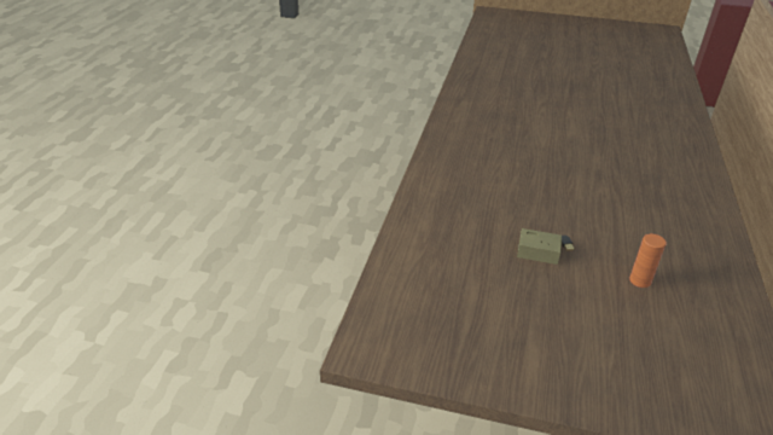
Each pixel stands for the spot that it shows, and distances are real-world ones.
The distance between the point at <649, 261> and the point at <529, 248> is 18.7 centimetres.
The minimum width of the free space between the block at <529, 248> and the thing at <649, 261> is 11.8 centimetres.
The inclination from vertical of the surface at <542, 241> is 89 degrees.
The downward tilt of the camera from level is 37 degrees.
